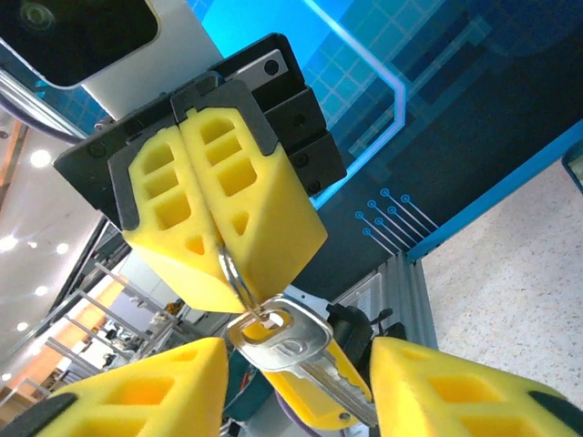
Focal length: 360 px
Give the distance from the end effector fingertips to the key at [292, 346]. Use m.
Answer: 0.010 meters
